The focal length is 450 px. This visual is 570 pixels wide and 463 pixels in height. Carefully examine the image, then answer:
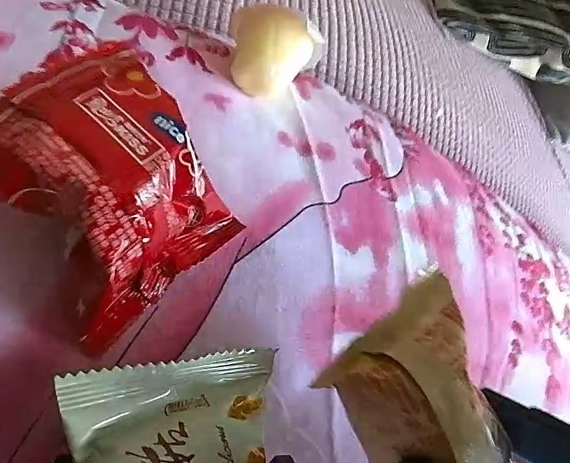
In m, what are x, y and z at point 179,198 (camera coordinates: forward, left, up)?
(0.124, 0.029, 0.010)

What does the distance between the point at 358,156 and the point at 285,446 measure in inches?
5.77

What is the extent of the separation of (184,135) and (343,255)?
9.5 cm

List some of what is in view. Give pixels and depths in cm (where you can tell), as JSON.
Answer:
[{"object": "red packet", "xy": [100, 196], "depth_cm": 10.2}, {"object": "black-and-white patterned cushion", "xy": [569, 16]}, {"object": "pale yellow wrapped sweet", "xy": [270, 48], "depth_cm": 19.6}]

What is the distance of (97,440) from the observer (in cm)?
9.0

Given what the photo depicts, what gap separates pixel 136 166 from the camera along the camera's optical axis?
0.360 feet

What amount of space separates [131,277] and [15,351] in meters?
0.042

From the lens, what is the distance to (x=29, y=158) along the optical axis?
0.098m

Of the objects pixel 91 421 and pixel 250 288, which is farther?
pixel 250 288

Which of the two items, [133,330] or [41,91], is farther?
[133,330]

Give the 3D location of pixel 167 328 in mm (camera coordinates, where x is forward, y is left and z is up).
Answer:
(139, 38, -32)

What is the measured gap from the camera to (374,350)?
0.123 m

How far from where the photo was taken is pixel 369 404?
12.2 cm

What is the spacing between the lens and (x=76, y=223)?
103mm

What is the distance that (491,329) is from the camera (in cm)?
23.5

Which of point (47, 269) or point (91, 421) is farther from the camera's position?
point (47, 269)

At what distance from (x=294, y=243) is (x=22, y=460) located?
0.128 m

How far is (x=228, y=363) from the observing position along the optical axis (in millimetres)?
116
